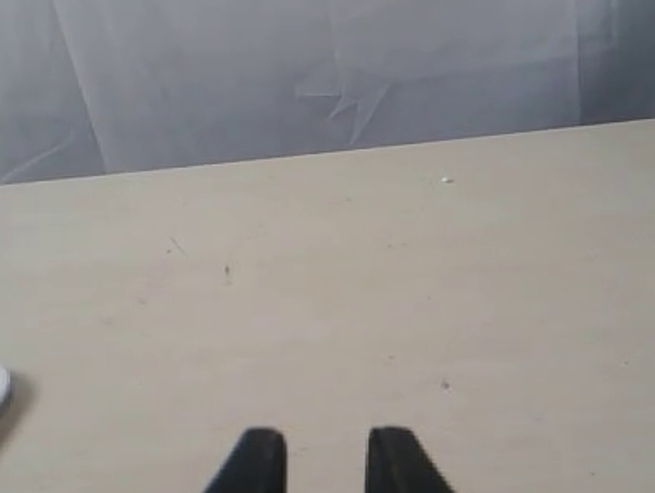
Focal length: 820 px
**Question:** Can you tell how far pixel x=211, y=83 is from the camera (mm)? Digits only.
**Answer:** 782

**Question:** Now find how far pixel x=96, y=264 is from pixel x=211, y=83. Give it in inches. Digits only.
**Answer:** 11.0

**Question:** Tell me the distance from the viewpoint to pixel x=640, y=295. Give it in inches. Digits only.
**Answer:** 18.2

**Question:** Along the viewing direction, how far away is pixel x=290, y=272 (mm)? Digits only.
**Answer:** 526

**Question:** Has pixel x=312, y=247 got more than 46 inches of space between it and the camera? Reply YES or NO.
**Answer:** NO

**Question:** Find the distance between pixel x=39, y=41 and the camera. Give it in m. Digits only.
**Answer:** 0.769

